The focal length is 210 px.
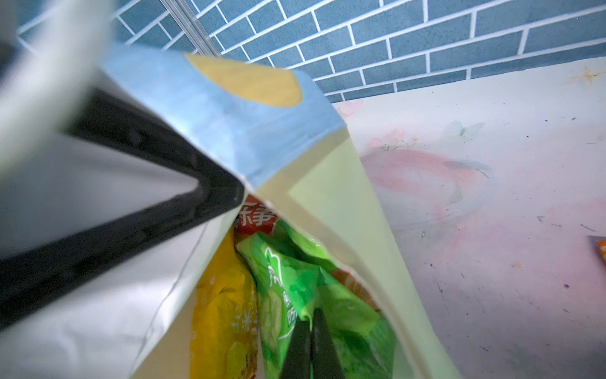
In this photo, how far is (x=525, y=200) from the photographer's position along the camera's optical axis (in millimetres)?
237

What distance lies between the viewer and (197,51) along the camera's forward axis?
556 mm

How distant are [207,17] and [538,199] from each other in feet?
2.268

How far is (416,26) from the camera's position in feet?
1.166

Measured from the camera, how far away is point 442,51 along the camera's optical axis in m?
0.368

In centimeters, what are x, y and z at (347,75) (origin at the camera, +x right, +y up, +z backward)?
(8.7, 25.8, -47.7)

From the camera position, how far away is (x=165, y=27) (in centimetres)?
49.3

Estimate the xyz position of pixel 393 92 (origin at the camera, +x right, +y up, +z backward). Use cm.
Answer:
(17.3, 20.1, -43.3)

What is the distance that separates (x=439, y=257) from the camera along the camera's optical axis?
0.802 ft

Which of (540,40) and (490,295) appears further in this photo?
(540,40)

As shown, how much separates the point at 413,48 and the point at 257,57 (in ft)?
1.187

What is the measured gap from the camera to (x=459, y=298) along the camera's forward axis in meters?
0.217

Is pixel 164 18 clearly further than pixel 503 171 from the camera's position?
Yes

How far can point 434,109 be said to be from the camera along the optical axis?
1.194ft

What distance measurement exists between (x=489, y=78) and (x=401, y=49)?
0.494 feet

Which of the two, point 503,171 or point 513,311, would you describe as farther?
point 503,171

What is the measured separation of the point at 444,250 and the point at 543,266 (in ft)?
0.261
